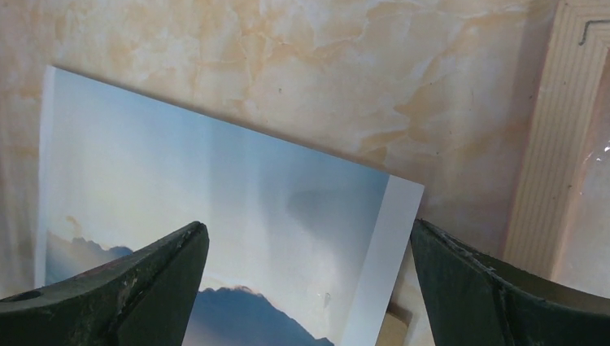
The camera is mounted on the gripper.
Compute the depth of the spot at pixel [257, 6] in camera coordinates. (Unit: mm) 179 millimetres.
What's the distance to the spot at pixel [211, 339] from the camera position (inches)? 8.6 inches.
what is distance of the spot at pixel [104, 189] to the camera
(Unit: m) 0.259 metres.
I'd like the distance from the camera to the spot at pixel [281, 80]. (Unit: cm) 17.6 centimetres.
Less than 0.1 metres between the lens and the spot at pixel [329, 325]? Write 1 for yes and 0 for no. 0
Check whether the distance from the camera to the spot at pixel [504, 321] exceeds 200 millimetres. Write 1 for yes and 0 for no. 0
